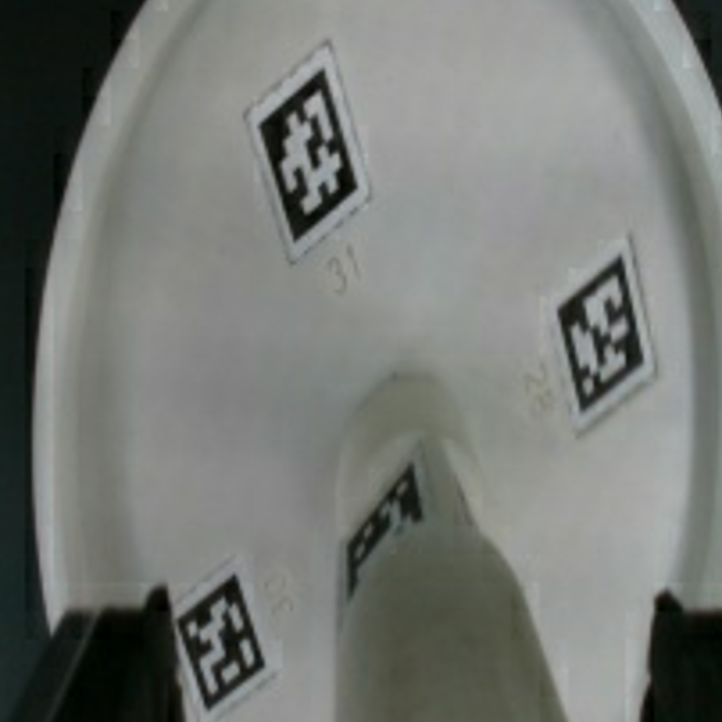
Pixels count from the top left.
(1) Find out if pixel [291, 251] is farther than 8.1 cm from the camera
Write 1 for yes and 0 for no.
Solution: 1
(2) What's the camera's distance to pixel [402, 384]?
Solution: It's roughly 16.2 cm from the lens.
(3) depth of pixel [294, 455]
Solution: About 16.7 cm from the camera.
(4) From where this photo was taken, how far away is pixel [112, 391]?
Solution: The depth is 16.2 cm.
(5) Say the depth of pixel [44, 437].
Solution: The camera is 15.4 cm from pixel [44, 437].
(6) distance camera pixel [91, 130]
Solution: Roughly 14.0 cm.
